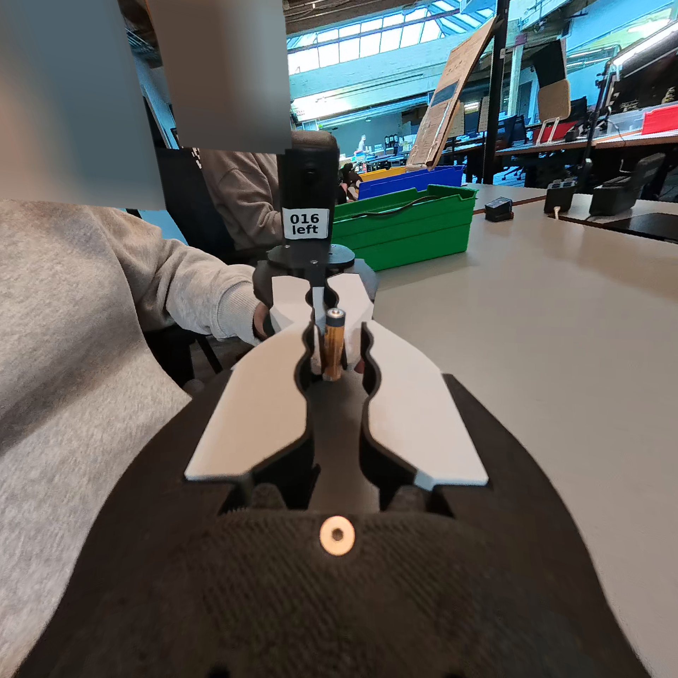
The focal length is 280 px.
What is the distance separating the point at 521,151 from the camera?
7.391 feet

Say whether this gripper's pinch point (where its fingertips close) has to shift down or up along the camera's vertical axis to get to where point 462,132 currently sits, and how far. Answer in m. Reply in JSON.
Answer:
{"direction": "up", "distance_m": 2.422}

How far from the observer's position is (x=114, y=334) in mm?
283

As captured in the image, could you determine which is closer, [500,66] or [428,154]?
[428,154]

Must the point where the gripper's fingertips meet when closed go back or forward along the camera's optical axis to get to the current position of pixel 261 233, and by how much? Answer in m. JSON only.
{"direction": "forward", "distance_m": 0.849}

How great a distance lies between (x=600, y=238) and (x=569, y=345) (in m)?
0.334

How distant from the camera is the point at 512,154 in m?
2.380

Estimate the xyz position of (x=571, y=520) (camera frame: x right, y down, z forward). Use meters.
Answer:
(0.047, 0.037, 0.057)

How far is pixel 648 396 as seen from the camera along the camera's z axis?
0.205 meters

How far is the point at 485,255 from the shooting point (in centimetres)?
49.1

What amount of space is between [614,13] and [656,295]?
7577 millimetres

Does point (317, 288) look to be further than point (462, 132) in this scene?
No

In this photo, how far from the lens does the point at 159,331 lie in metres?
0.408

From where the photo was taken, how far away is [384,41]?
4977 mm

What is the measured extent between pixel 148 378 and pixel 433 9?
24.033 feet

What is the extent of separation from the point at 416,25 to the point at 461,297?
7.038 m

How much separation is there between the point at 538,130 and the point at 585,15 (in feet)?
15.491

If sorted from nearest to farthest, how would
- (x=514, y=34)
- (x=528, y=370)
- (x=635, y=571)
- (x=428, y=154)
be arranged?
(x=635, y=571)
(x=528, y=370)
(x=428, y=154)
(x=514, y=34)

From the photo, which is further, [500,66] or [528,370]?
[500,66]

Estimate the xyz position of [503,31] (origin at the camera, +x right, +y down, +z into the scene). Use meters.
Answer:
(0.682, -1.276, 1.180)

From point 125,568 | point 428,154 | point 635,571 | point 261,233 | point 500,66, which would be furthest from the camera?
point 500,66

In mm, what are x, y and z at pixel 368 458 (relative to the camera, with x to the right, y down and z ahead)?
(8, 31, 74)

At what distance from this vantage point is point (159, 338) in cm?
40.8

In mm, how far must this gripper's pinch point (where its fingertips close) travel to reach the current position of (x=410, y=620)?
115

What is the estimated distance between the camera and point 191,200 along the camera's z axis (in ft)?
3.549

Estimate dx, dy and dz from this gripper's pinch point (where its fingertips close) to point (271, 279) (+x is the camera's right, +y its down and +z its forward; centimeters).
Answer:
(-4.9, -3.6, 6.0)

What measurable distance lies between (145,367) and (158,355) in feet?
0.409
